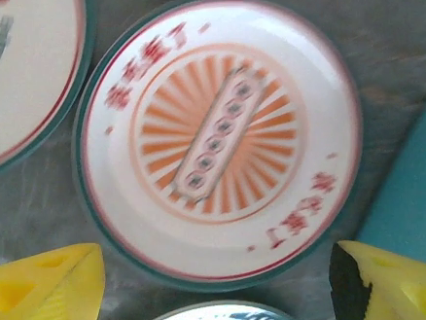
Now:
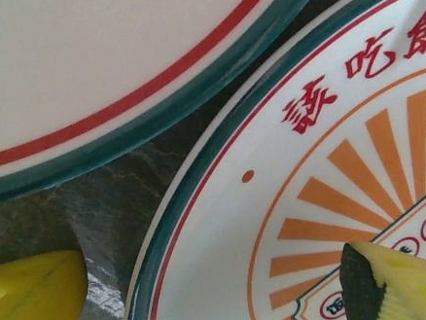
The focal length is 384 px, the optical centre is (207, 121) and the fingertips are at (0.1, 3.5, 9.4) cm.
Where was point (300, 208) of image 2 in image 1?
[145, 138]
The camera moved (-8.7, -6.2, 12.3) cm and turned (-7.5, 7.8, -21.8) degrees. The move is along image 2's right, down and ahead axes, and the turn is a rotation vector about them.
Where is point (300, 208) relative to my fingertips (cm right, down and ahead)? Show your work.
Same point in image 1: (145, 138)
Lens distortion: small
Without the rotation = (145, 138) rotated by (7.5, -7.8, 21.8) degrees = (98, 53)
Disparity in x = 98 - 300 = -202 px
Pixels from centre = 98 - 207 = -109 px
Depth = (focal length × move right - pixels from centre × move ahead) / disparity = (384 × (-8.7) - (-109) × 12.3) / (-202) = (-3340.8 - (-1340.7)) / (-202) = -2000.1 / (-202) = 9.9 cm
Right of the camera = (x - centre x) × depth / focal length = (300 - 207) × 9.9 / 384 = 2.4 cm
Down from the camera = (y - centre y) × depth / focal length = (208 - 121) × 9.9 / 384 = 2.2 cm
Offset = (right, down, depth) - fingertips = (2.4, 2.2, 9.9) - (0.1, 3.5, 9.4) = (2.3, -1.3, 0.5) cm
Would closing now pinch that exact spot? maybe
